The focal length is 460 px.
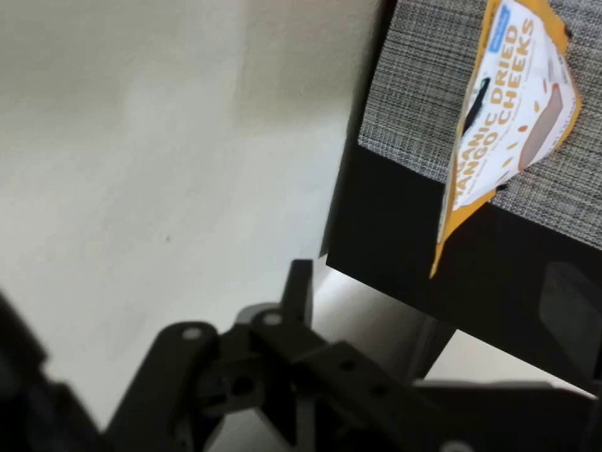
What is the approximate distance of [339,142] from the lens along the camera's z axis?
1.435ft

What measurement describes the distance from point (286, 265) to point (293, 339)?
0.34 meters

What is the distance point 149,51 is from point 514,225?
0.987 feet

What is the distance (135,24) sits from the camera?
0.23 meters

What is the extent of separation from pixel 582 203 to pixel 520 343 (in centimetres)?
13.6

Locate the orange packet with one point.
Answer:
(515, 120)

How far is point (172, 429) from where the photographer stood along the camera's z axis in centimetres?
8.3

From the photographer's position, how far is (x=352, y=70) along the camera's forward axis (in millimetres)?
403

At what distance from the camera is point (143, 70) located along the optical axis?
240 millimetres

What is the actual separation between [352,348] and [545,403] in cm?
4.0

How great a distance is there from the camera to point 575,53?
318mm

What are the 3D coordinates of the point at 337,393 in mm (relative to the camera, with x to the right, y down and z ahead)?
(7, 31, 84)

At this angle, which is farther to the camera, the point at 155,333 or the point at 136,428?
the point at 155,333

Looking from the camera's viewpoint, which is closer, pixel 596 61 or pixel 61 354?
pixel 61 354

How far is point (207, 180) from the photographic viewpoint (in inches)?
12.23

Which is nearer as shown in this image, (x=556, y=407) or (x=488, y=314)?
(x=556, y=407)

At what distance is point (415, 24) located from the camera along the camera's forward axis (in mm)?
379

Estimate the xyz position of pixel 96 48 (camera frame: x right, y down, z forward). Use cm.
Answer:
(-9.2, -8.0, 21.7)

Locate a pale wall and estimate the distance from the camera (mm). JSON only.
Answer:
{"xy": [155, 125], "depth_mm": 260}
